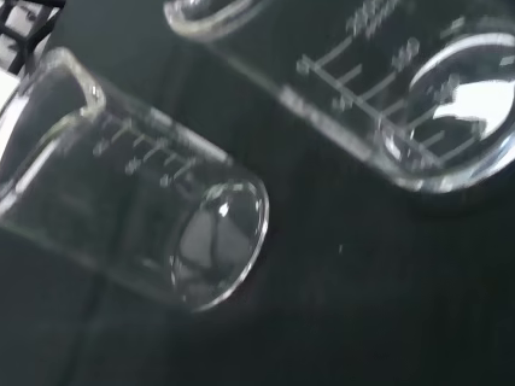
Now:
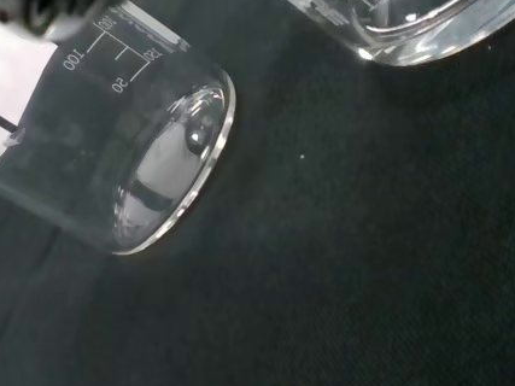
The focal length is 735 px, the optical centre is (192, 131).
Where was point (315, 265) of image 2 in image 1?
[380, 326]
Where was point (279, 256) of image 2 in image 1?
[348, 318]
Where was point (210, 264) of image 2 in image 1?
[287, 322]
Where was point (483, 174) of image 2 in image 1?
[489, 273]
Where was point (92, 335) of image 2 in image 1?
[182, 375]
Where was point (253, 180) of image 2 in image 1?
[309, 260]
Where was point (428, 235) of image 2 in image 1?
[460, 310]
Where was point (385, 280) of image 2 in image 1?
[436, 337]
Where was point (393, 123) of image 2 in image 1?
[419, 231]
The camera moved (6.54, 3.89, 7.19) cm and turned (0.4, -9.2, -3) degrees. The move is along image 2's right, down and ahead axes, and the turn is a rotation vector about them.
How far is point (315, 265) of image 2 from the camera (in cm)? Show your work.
In image 1: (380, 326)
Lens distortion: small
With the camera's turn undone = (380, 326) rotated by (-0.4, 9.2, 3) degrees = (501, 356)
Parallax in x = 501 - 315 = 186 px
Pixels from centre = 501 - 192 = 309 px
Depth = (focal length · move right - pixels from centre · move ahead) / parallax = (735 · 6.54 - 309 · 7.19) / 186 = (4806.9 - 2221.71) / 186 = 2585.19 / 186 = 13.9 cm
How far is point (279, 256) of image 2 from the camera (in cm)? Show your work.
In image 1: (348, 318)
Lens distortion: small
With the camera's turn undone = (348, 318) rotated by (-0.4, 9.2, 3) degrees = (466, 344)
Parallax in x = 466 - 279 = 187 px
Pixels from centre = 466 - 192 = 274 px
Depth = (focal length · move right - pixels from centre · move ahead) / parallax = (735 · 6.54 - 274 · 7.19) / 187 = (4806.9 - 1970.06) / 187 = 2836.84 / 187 = 15.2 cm
